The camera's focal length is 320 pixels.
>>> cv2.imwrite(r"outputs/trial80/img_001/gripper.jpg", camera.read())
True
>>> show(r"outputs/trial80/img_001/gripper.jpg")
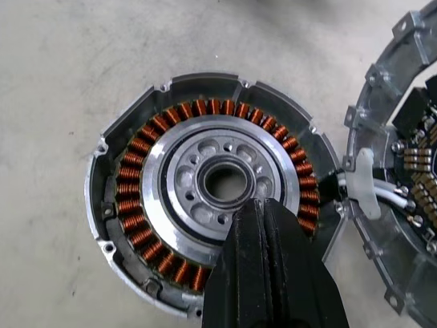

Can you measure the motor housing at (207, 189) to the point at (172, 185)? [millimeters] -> 17 mm
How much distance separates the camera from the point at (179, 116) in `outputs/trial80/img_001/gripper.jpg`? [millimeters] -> 126 mm
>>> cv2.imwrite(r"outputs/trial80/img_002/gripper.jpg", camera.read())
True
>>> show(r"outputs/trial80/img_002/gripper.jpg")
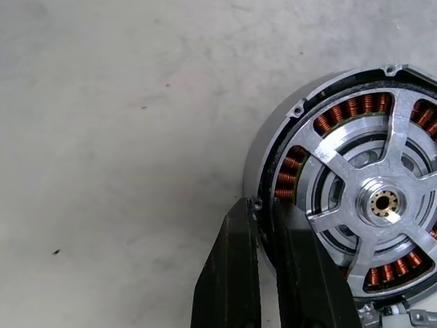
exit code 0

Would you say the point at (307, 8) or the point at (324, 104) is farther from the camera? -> the point at (307, 8)
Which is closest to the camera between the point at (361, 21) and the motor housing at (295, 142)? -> the motor housing at (295, 142)
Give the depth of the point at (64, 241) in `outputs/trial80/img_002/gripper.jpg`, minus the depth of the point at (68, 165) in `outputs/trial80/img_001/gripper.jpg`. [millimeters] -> -28 mm
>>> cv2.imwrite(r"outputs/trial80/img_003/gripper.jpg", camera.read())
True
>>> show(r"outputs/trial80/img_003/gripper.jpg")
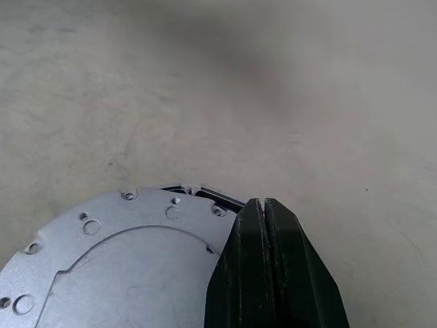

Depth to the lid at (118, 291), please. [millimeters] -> 86 mm
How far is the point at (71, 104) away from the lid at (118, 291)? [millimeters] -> 126 mm
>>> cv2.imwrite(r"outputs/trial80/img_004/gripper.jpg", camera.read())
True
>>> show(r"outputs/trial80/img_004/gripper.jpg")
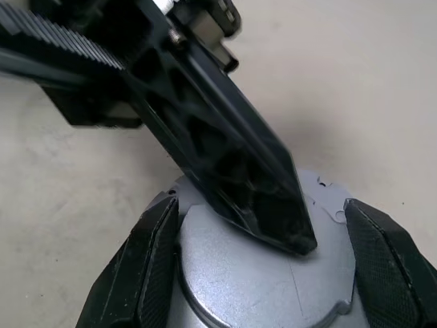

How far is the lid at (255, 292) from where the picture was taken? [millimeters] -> 86 mm
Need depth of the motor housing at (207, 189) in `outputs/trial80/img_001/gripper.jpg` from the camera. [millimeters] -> 122 mm
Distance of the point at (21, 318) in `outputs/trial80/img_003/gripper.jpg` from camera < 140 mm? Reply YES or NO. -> YES
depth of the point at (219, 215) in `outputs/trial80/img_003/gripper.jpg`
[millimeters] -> 108 mm
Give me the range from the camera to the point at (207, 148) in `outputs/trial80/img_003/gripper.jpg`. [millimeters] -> 172 mm
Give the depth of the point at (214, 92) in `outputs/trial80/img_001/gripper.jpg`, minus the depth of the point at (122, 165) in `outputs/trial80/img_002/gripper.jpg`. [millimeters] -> 31 mm
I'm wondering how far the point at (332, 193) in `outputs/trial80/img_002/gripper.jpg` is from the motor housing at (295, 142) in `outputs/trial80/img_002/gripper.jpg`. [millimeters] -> 20 mm
